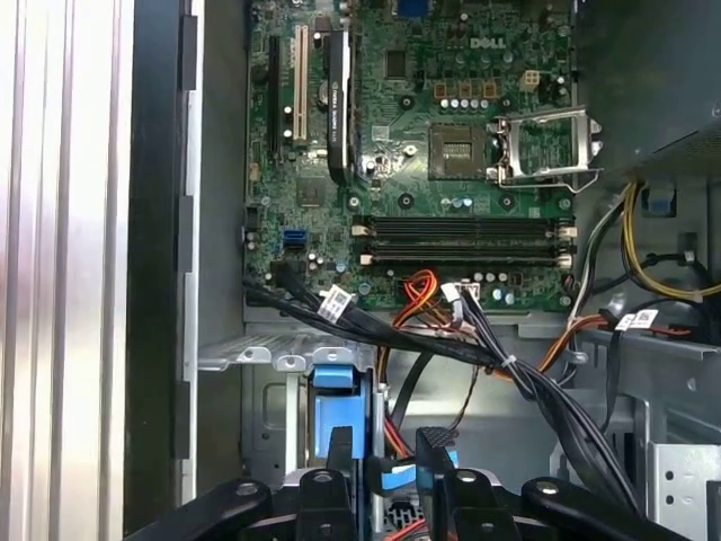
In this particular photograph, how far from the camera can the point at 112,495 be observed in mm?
351

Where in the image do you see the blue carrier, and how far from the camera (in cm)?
(336, 411), 19.2 cm

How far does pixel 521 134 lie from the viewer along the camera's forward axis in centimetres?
33.3

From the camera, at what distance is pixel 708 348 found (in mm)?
198

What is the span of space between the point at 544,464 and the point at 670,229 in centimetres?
20.6

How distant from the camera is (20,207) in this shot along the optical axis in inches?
14.06

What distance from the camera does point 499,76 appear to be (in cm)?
33.5

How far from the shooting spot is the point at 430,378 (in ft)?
1.139

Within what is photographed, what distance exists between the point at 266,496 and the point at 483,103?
311mm

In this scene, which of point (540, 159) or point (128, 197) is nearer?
point (128, 197)

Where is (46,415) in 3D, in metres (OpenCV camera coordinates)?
(-0.249, 0.112, 0.353)

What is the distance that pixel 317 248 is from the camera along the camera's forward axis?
0.333 meters

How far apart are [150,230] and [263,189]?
164 mm

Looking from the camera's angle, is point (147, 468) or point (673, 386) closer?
point (147, 468)

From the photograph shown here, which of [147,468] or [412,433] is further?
[412,433]

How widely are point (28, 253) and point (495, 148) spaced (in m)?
0.377

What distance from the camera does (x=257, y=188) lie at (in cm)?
33.5

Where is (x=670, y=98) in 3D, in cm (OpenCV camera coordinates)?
(16.8, -9.5, 23.7)
